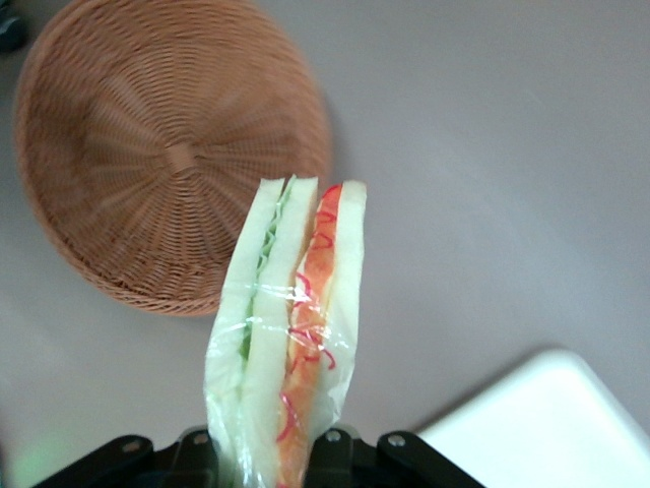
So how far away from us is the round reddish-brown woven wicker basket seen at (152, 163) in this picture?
The depth is 0.397 metres.
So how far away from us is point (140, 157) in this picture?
The depth is 0.397 metres.
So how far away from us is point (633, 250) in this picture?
The depth is 0.365 metres.
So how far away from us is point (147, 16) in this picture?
The depth is 0.344 metres.
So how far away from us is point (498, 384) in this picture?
The depth is 0.401 metres.
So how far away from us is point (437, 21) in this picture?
The depth is 0.354 metres.
